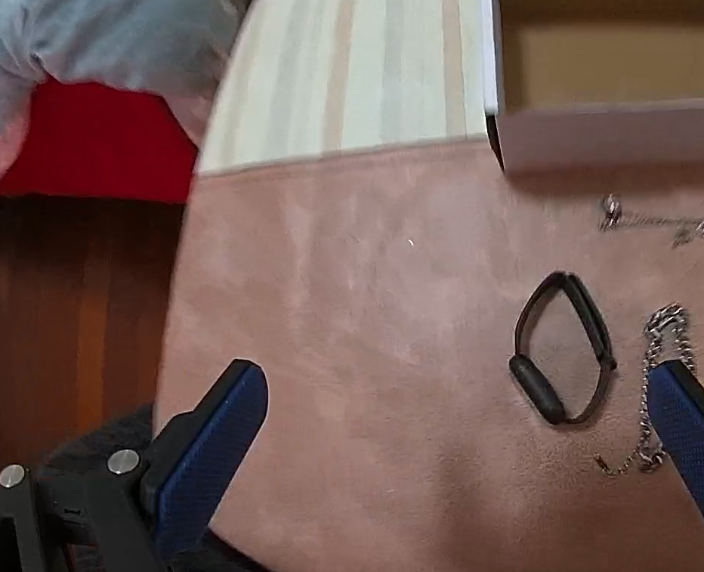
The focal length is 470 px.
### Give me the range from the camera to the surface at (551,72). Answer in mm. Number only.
244

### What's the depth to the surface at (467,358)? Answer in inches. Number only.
9.5

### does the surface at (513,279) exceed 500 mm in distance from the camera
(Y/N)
N

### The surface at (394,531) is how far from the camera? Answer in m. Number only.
0.240

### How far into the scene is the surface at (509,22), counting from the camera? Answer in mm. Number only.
258

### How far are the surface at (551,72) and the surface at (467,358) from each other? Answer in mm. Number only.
180

